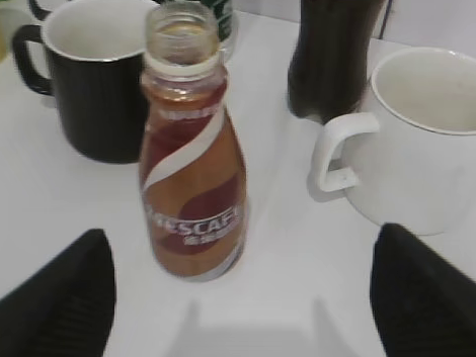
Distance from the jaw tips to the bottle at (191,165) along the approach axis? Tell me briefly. The bottle at (191,165) is 105 millimetres ahead.
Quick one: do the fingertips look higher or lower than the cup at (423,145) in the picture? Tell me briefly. In the picture, the fingertips appear lower than the cup at (423,145).
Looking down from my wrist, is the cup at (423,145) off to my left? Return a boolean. false
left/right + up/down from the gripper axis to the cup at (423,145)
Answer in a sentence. It's 98 millimetres right and 29 millimetres down in the gripper's frame.
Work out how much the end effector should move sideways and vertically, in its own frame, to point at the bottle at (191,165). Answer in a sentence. It's 23 millimetres left and 20 millimetres down in the gripper's frame.
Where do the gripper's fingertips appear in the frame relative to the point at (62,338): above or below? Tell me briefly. In the frame, the gripper's fingertips are above the point at (62,338).
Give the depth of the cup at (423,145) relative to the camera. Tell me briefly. I'd say 269 millimetres.
